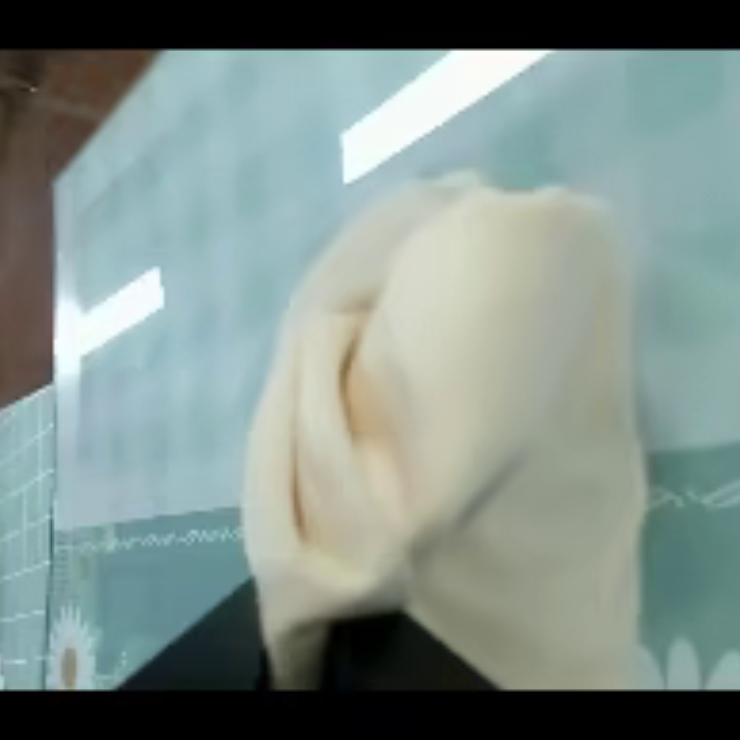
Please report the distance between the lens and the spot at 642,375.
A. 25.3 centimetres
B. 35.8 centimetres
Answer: B
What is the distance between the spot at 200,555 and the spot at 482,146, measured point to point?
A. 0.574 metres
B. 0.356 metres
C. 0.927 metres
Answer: B
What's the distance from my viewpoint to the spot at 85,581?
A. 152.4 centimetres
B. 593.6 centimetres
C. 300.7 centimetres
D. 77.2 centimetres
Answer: D
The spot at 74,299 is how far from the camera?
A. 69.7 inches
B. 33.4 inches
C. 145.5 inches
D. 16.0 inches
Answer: B
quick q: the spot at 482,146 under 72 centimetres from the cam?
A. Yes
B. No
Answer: A
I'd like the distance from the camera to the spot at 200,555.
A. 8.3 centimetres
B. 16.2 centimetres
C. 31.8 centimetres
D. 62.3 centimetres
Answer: D
